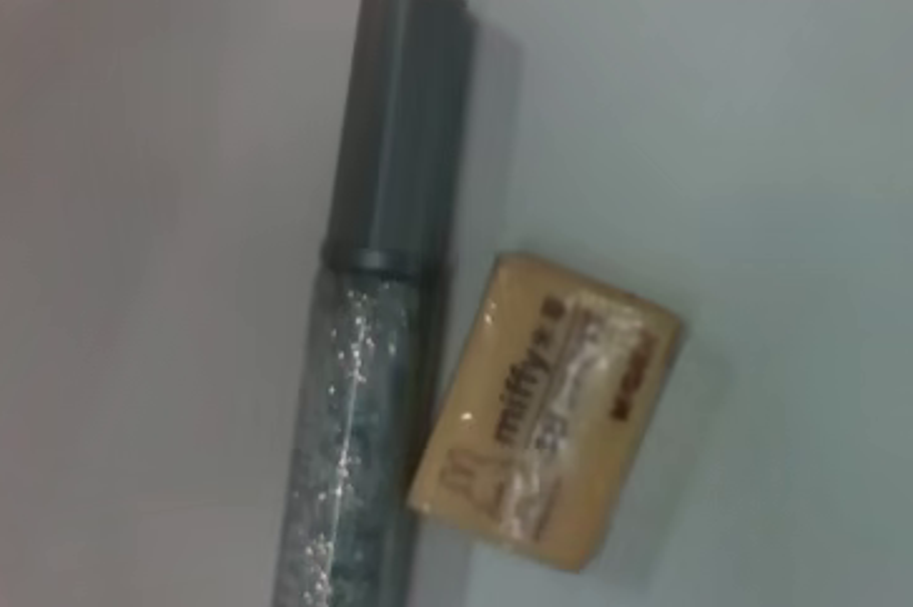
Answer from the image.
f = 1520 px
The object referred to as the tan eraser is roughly 32 millimetres long.
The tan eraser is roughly 22 millimetres across.
